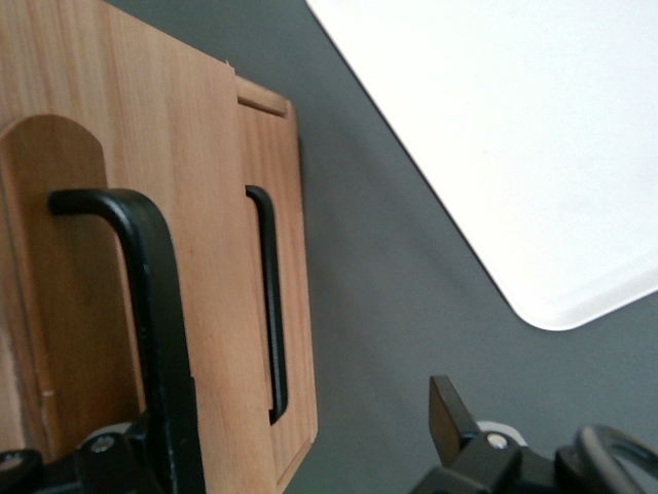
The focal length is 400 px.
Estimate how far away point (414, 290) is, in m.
0.363
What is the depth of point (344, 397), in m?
0.403
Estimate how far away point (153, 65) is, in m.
0.167
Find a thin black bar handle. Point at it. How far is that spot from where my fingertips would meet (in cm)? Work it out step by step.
Where the fingertips would meet: pixel (308, 383), depth ≈ 15.5 cm
Thin black bar handle: pixel (257, 195), depth ≈ 25.9 cm
Ahead = object depth − fingertip depth = 25.9 − 15.5 = 10.4 cm
Right of the fingertips ≈ -4.0 cm
Down from the fingertips ≈ -8.7 cm
Total distance = √(ahead² + right² + down²) = √(10.4² + (-4.0)² + (-8.7)²) = 14.1 cm
